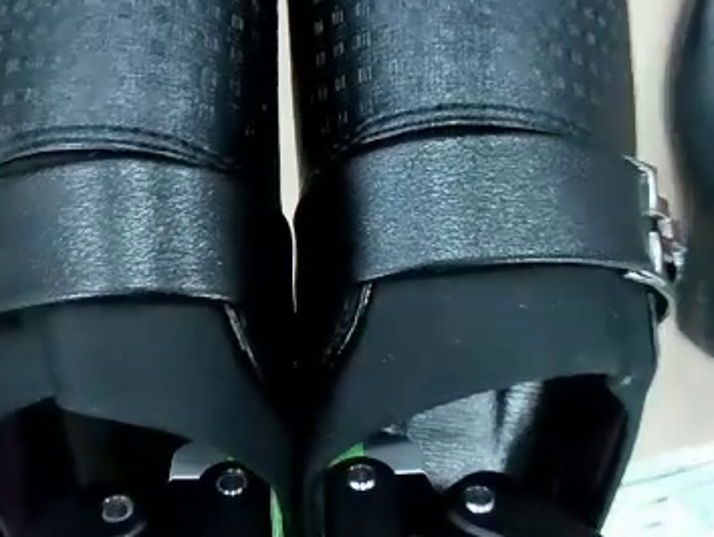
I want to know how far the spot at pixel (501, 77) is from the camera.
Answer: 113mm
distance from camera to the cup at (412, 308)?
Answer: Not found
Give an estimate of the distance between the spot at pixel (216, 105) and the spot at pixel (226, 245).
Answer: 23mm
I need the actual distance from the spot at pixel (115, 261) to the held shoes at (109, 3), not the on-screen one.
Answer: 42mm
